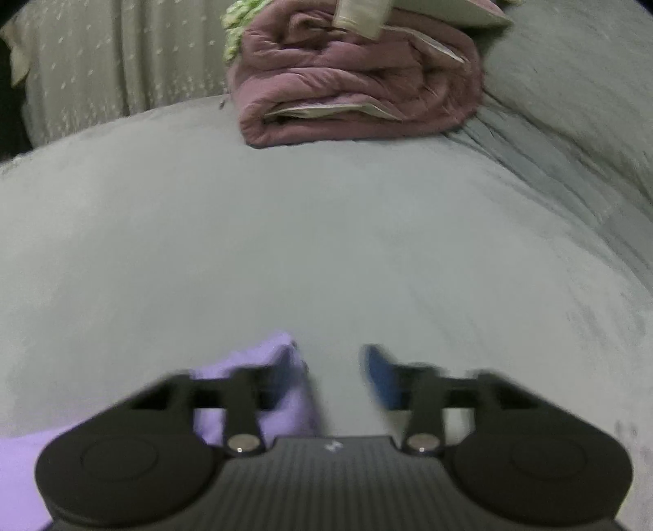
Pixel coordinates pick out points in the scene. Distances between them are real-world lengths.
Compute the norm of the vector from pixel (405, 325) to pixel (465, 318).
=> about 53 millimetres
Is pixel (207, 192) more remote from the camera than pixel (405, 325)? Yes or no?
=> yes
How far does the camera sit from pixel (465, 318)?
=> about 228 millimetres
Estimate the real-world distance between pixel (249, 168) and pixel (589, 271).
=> about 479 millimetres
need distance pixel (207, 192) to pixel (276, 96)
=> about 224 millimetres
